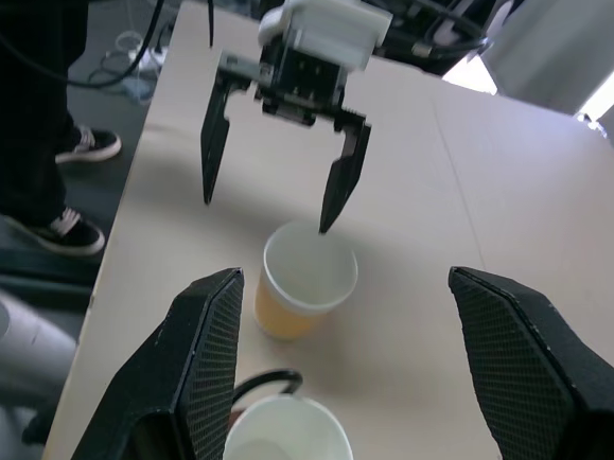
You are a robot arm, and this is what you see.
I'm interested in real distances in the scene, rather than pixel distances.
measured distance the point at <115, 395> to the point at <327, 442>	220 mm
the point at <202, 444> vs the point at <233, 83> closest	The point at <202, 444>
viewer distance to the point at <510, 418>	75 mm
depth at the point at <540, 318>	73 mm
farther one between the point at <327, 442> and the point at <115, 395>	The point at <327, 442>
